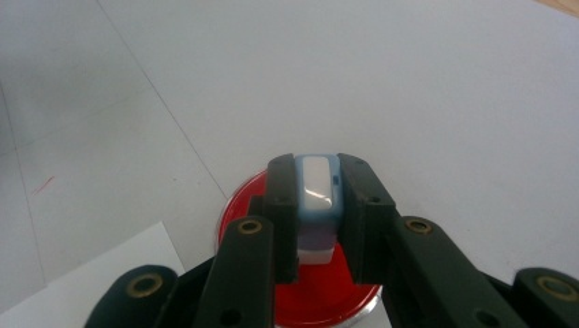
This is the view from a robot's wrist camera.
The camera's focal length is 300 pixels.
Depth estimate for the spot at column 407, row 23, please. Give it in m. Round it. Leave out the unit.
0.24
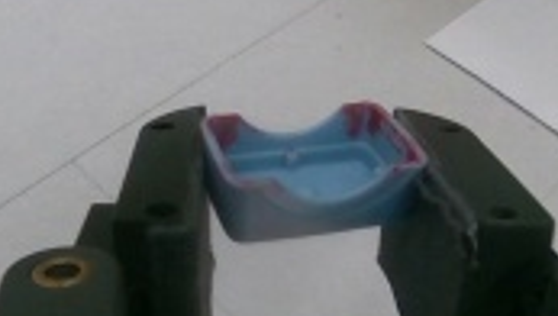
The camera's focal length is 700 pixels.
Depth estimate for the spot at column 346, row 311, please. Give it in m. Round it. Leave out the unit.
0.16
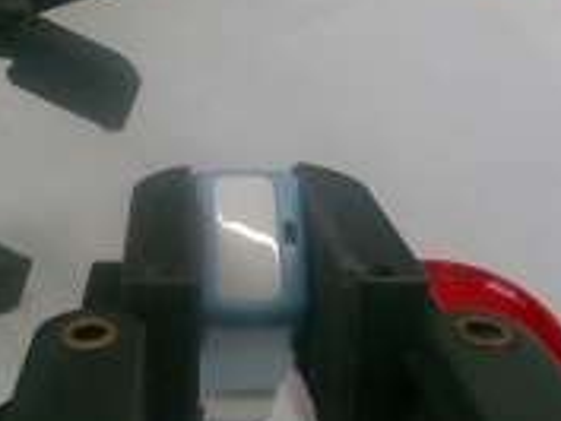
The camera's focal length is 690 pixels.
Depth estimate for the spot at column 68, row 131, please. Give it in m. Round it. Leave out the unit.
0.36
